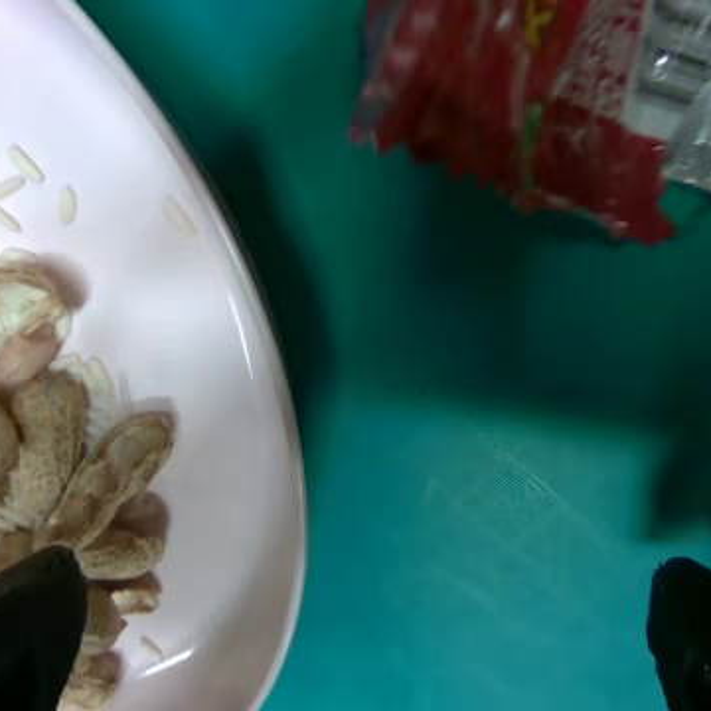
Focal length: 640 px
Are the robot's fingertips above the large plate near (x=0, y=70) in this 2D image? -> no
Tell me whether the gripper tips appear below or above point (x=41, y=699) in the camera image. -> above
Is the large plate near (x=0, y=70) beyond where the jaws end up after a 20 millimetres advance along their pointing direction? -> yes
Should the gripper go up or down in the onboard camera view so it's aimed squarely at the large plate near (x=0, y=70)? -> up
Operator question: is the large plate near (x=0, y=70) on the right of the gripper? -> no
